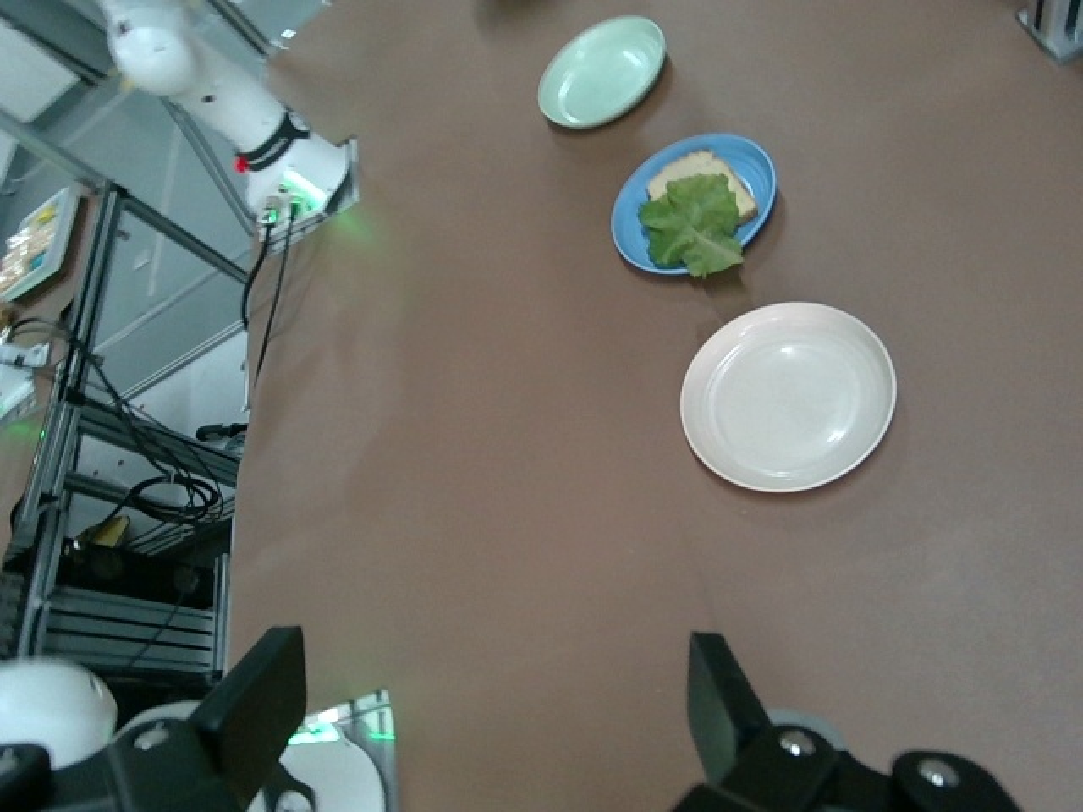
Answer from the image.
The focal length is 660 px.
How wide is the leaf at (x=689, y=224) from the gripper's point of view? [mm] 103 millimeters
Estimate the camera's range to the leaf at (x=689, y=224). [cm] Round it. 75 centimeters
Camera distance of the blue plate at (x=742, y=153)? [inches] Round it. 30 inches
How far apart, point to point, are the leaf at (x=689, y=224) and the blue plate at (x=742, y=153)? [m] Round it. 0.12 meters
